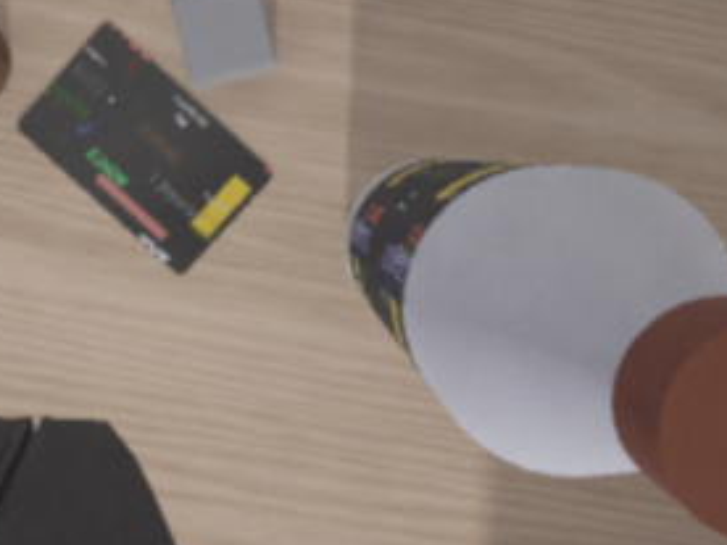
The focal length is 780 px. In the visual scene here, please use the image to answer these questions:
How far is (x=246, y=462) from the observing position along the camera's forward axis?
0.307 meters

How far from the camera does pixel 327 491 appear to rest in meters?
0.314

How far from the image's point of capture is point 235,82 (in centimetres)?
28.4

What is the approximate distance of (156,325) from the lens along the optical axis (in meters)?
0.294

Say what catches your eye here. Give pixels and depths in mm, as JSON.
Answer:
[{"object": "bottle", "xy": [572, 330], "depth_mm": 135}, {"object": "block", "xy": [225, 32], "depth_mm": 252}, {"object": "card", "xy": [143, 148], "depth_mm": 282}]

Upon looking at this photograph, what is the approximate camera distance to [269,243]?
295 millimetres

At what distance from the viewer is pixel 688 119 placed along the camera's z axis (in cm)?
31.1

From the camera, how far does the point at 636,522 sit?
1.091 feet
